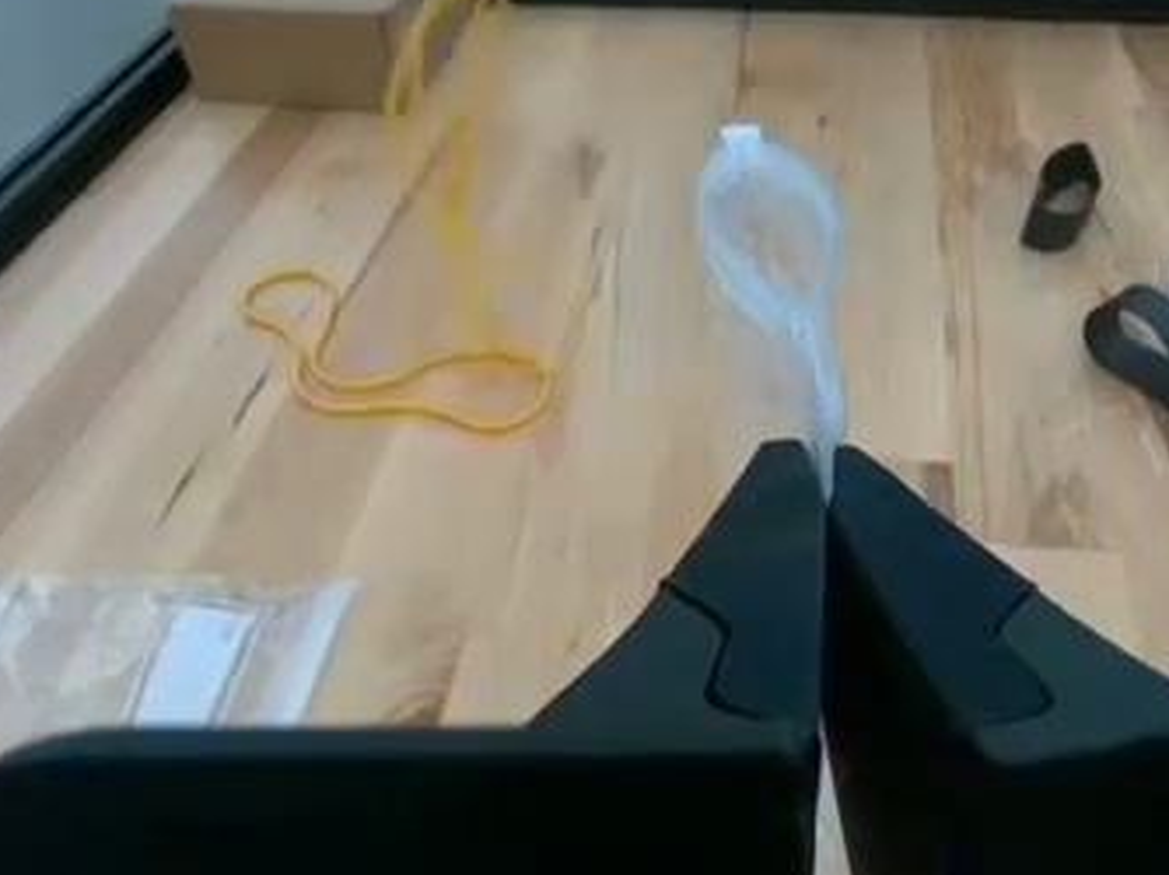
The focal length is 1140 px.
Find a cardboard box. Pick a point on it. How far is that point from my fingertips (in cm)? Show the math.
Where the fingertips would meet: pixel (818, 506), depth: about 11.0 cm
Cardboard box: pixel (295, 15), depth: about 50.2 cm
Forward = object depth - fingertip depth = 50.2 - 11.0 = 39.2 cm
Right of the fingertips: about -19.5 cm
Down from the fingertips: about -14.9 cm
Straight-line distance = sqrt(forward^2 + right^2 + down^2) = sqrt(39.2^2 + (-19.5)^2 + (-14.9)^2) = 46.2 cm
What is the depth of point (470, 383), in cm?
38.1
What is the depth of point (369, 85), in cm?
51.8
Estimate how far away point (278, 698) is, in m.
0.288
